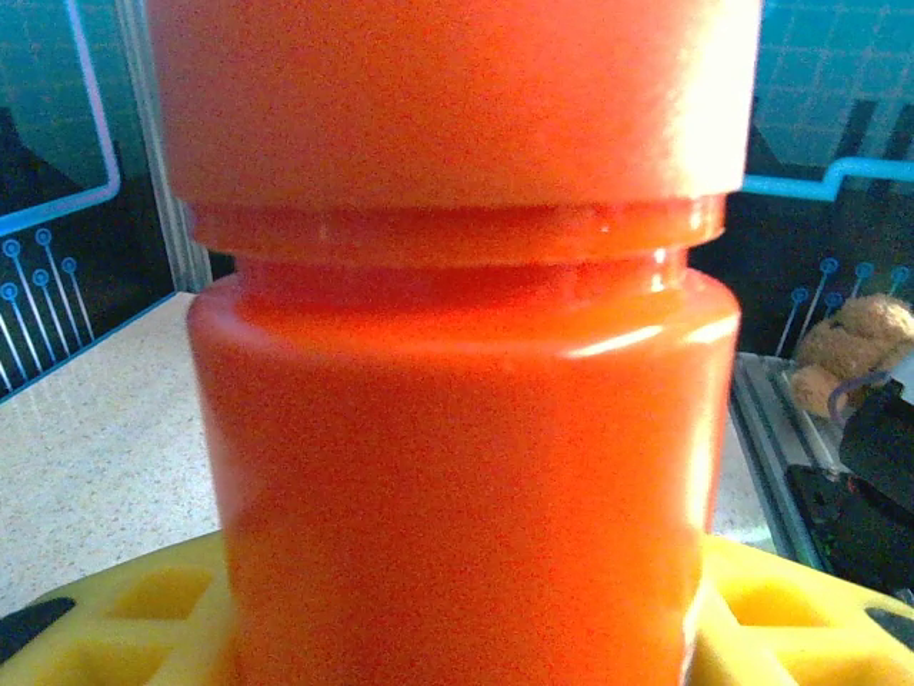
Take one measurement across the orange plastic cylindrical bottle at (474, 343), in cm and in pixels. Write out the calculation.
Real span ~ 5.0 cm
Edges: (193, 343), (733, 343)
Span in pixels = 733 - 193 = 540 px
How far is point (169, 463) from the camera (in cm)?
47.3
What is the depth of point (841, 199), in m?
0.581
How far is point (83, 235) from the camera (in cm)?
62.7
